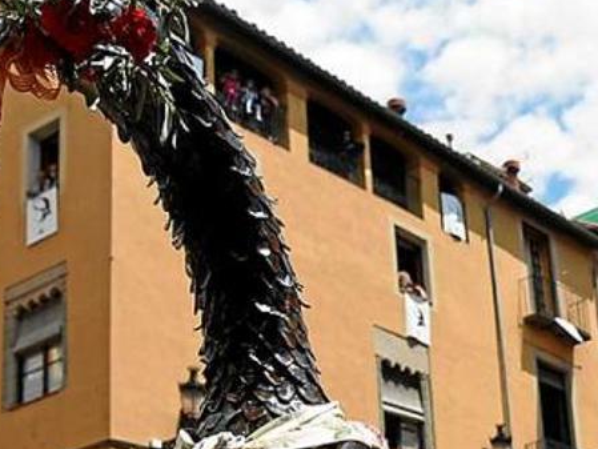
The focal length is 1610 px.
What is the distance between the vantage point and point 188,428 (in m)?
3.98

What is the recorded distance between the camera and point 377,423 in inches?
963

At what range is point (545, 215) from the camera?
102 ft

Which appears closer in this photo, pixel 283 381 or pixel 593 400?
pixel 283 381

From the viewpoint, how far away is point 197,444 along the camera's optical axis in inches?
146

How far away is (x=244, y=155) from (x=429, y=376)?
2239 cm

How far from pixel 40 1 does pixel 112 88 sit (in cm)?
26

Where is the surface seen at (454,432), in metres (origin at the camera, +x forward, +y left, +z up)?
(26.14, -2.52, -3.36)

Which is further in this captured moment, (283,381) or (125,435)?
(125,435)

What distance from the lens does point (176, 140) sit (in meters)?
3.89

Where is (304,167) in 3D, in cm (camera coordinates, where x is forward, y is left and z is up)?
(2489, -8, 88)

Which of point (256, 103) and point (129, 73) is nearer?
point (129, 73)

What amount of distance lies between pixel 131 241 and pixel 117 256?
450 millimetres

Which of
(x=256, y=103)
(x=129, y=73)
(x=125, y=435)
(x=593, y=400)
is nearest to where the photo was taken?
(x=129, y=73)

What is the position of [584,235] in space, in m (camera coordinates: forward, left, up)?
(31.79, -5.57, -0.21)

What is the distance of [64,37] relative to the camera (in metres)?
3.62

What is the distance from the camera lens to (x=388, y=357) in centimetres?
2525

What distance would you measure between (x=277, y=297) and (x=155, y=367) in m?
17.3

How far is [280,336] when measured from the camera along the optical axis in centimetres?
397

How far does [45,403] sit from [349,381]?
16.4ft

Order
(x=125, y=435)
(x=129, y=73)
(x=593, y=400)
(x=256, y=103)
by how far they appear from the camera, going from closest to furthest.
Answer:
(x=129, y=73) → (x=125, y=435) → (x=256, y=103) → (x=593, y=400)

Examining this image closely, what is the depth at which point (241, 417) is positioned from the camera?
3841 mm

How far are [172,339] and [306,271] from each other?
2997mm
